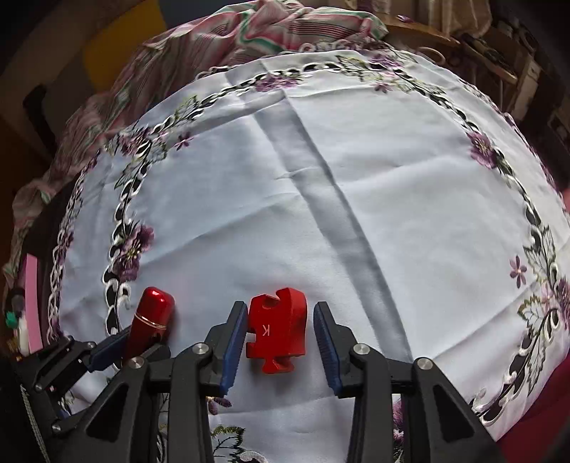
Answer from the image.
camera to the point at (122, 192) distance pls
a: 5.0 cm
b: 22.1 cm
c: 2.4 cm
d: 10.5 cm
b
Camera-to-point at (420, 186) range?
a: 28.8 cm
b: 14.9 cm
b
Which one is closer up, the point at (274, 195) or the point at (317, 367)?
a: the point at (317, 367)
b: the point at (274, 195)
a
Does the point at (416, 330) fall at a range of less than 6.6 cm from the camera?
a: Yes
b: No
b
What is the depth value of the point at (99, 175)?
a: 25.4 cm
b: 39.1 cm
a
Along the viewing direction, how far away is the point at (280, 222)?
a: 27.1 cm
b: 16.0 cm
b
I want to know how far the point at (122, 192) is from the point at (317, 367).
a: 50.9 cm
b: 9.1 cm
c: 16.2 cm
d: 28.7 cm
d
